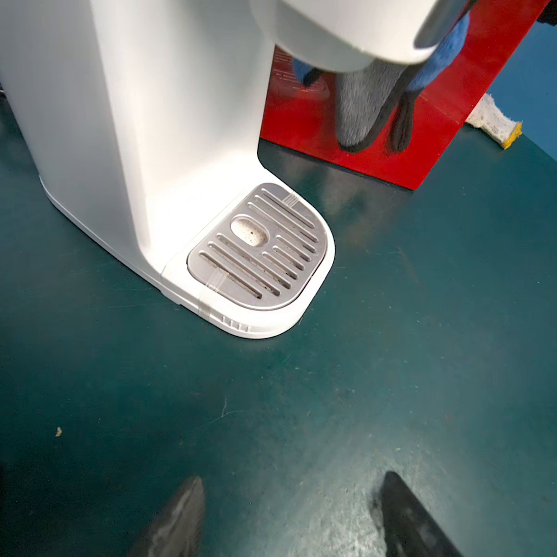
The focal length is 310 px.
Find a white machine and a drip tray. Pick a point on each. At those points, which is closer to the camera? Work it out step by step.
White machine: at (134, 82), depth ~ 11.0 cm
Drip tray: at (257, 258), depth ~ 19.7 cm
Comparison: 11.0 < 19.7
Closer: white machine
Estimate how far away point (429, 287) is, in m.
0.25
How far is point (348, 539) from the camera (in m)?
0.16
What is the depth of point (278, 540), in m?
0.16
